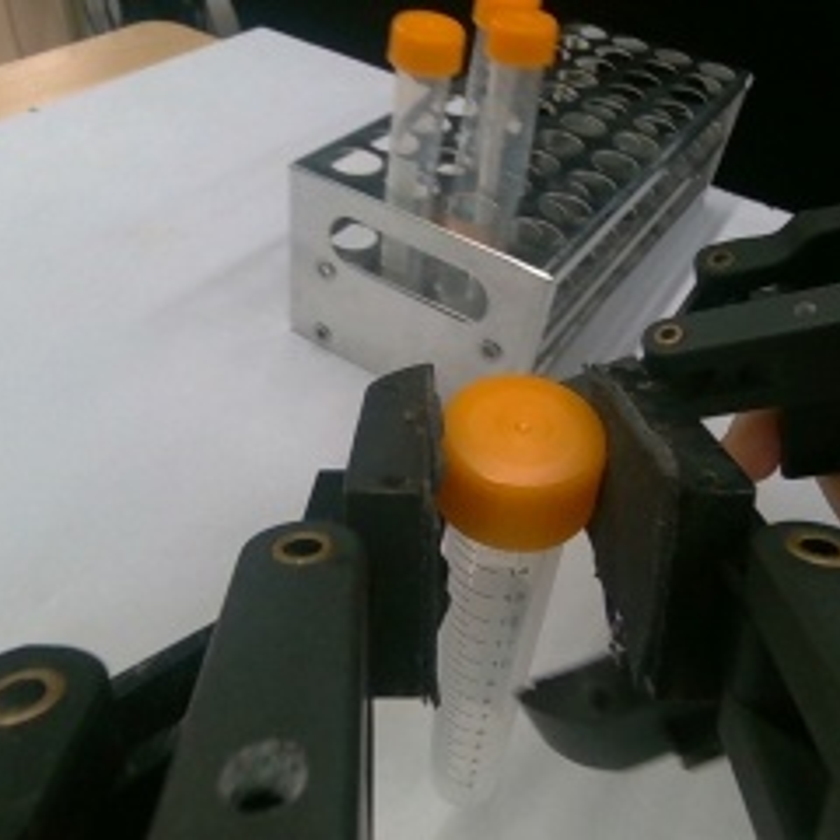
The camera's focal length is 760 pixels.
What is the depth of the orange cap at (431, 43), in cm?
21.9
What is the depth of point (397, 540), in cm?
7.8
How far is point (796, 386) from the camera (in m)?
0.138
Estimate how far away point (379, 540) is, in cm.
7.8
